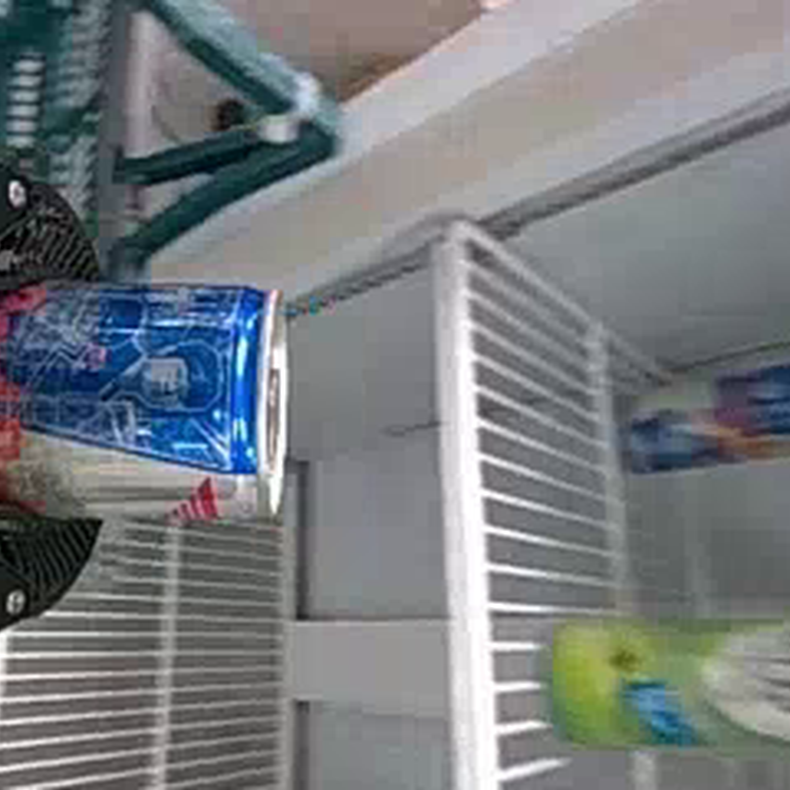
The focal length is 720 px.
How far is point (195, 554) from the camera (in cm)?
76.5
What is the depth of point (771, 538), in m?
0.536
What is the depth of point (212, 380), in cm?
13.7
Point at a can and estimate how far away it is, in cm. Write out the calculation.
Position in the image: (67, 399)
Edge pixels: (9, 502), (13, 295)
Size in pixels = √((13 − 9)² + (502 − 295)²) = 207 px
Actual size ≈ 4.2 cm
Depth = focal length × actual size / size in pixels = 720 × 4.2 / 207 = 14.6 cm
